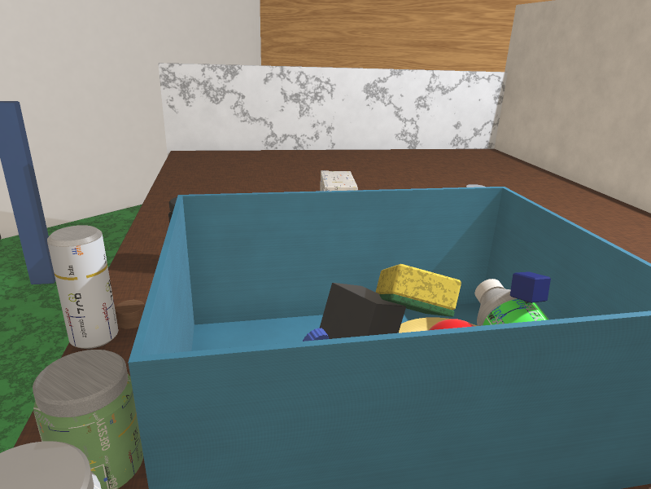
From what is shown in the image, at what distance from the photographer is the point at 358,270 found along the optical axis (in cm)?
59.7

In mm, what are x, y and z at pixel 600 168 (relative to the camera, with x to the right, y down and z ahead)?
(708, -196, 1203)

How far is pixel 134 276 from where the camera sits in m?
0.699

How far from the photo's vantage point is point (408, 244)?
596mm

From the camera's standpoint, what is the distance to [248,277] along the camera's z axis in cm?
57.1

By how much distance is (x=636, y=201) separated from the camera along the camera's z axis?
43.21 inches

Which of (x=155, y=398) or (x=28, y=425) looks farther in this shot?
(x=28, y=425)

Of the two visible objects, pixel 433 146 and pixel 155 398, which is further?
pixel 433 146

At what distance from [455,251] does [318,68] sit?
1041 mm

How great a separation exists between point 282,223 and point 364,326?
0.174 metres

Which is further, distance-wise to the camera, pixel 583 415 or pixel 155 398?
pixel 583 415

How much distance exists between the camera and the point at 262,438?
29.0cm

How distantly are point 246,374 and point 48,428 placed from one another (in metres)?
0.171

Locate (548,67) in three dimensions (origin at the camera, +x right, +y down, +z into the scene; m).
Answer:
(0.660, -0.525, 1.384)

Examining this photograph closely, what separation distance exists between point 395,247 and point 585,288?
8.57 inches

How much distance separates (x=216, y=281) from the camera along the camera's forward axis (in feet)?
1.852

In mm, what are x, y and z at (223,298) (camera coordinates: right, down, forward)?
(-126, 67, 575)

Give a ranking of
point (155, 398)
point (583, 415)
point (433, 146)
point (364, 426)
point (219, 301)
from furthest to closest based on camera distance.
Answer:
1. point (433, 146)
2. point (219, 301)
3. point (583, 415)
4. point (364, 426)
5. point (155, 398)

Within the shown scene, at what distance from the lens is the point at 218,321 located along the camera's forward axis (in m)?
0.587

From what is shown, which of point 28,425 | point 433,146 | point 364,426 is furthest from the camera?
point 433,146

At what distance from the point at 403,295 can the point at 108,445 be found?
0.265m

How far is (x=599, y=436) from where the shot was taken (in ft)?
1.161

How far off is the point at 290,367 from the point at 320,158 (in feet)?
4.035
